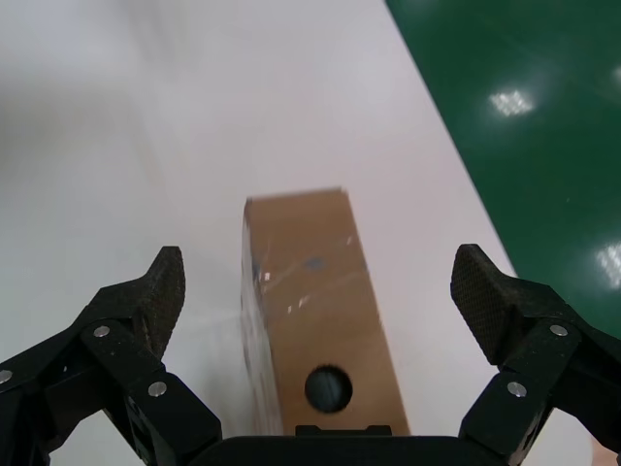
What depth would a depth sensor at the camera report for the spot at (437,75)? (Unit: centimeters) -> Depth: 54.1 cm.
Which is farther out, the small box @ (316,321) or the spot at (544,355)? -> The more distant is the small box @ (316,321).
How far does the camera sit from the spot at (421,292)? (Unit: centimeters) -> 42.7 cm, roughly.
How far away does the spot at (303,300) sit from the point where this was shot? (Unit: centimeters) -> Approximately 17.9 cm.
